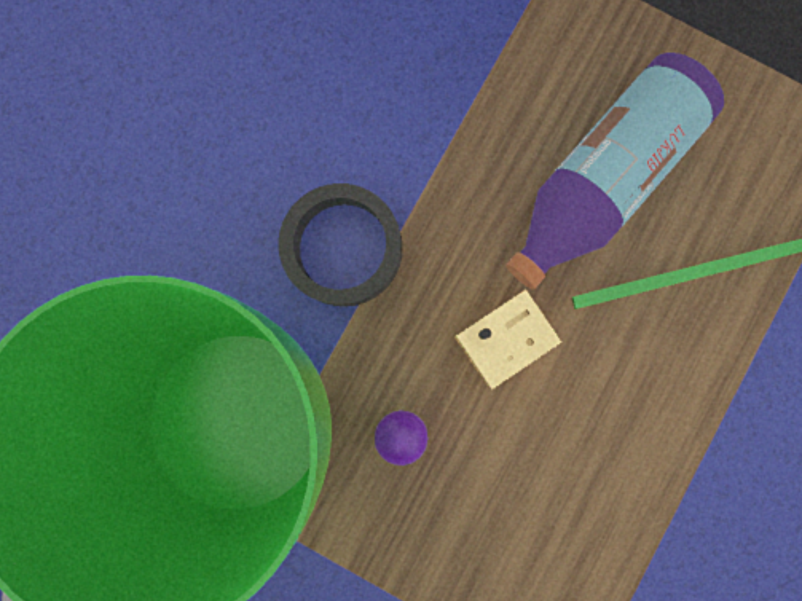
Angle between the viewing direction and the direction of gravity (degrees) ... 7
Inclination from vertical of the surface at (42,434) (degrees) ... 7
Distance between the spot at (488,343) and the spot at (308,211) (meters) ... 0.184
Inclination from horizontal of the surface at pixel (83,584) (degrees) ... 86
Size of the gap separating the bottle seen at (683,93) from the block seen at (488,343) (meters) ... 0.004
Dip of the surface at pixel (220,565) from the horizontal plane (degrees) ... 81
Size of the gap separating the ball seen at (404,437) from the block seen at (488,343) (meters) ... 0.060
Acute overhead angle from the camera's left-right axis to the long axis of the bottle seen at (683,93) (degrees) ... 48
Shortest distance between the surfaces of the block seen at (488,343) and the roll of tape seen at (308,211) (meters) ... 0.071
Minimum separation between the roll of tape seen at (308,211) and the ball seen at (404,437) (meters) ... 0.094
